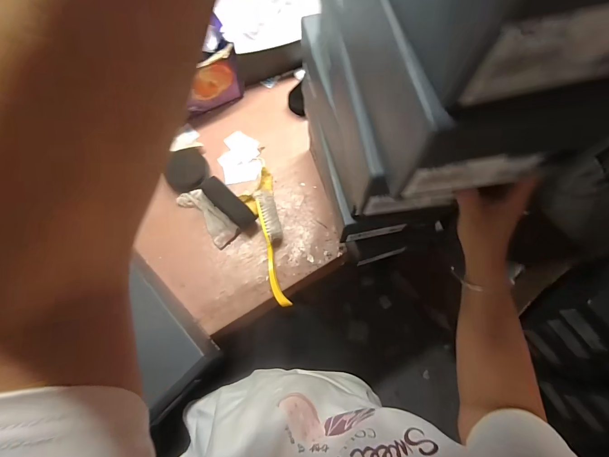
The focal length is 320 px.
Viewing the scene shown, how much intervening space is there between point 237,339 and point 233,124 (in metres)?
0.481

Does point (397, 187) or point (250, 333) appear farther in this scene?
point (250, 333)

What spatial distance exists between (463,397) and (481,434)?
77mm

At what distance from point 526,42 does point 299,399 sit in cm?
34.2

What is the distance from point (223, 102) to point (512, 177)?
66.0 cm

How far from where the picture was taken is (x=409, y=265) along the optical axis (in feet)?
4.042

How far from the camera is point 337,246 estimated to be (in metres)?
0.653

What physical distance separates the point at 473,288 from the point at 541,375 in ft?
2.596

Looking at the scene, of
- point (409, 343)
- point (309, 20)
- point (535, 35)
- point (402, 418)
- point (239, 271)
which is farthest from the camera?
point (409, 343)

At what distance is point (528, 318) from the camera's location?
88.7cm

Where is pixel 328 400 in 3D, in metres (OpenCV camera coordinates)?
(0.029, 0.203, 0.376)

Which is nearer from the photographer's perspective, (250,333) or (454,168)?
(454,168)

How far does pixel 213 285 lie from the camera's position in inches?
24.75

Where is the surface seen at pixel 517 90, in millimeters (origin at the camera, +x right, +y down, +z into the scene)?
(119, -77, 178)

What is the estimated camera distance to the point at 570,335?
0.748 meters

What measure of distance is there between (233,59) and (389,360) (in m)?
1.141

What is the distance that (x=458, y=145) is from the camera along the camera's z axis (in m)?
0.205

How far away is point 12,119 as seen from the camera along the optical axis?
0.093 metres

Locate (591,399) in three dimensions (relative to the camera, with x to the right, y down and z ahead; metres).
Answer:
(0.697, 0.416, 0.775)

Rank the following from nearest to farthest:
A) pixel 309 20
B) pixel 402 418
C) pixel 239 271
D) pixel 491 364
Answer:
pixel 402 418, pixel 491 364, pixel 309 20, pixel 239 271

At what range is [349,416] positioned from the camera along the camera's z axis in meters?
0.313

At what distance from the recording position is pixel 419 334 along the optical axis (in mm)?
1214
